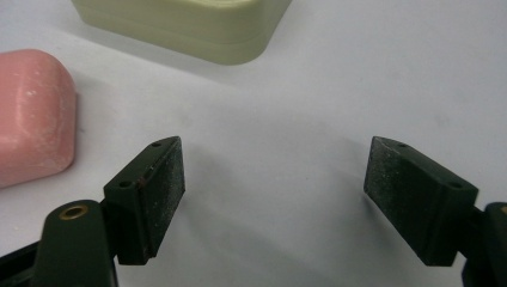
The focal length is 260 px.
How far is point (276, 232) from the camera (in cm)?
10.0
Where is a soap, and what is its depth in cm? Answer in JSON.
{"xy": [29, 114], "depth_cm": 9.5}
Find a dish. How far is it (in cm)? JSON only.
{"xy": [185, 24], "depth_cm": 12.6}
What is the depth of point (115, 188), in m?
0.060
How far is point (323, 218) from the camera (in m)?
0.102
